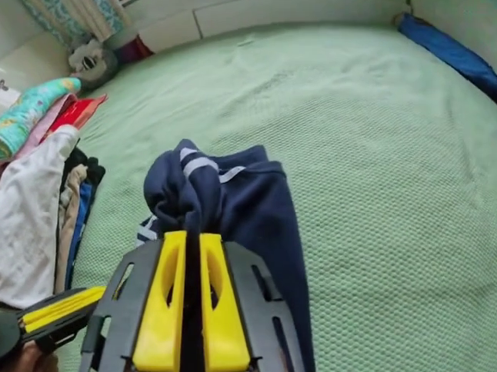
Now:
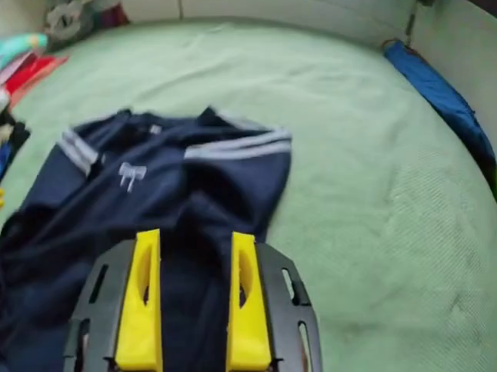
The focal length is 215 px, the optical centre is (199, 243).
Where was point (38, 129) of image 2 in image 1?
[113, 165]
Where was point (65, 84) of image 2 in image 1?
[120, 120]
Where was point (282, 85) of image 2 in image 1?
[346, 83]
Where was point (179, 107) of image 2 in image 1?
[270, 120]
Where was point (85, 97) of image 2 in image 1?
[153, 126]
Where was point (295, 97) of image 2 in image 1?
[364, 93]
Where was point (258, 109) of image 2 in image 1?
[344, 110]
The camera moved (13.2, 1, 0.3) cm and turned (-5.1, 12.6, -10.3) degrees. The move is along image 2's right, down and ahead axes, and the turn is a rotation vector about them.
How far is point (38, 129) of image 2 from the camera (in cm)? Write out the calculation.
Match in image 1: (113, 165)
Lens distortion: too large to triangulate
Depth by eye ≈ 39.7 cm
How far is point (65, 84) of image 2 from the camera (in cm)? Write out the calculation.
Match in image 1: (120, 120)
Lens distortion: too large to triangulate
Depth by eye ≈ 50.6 cm
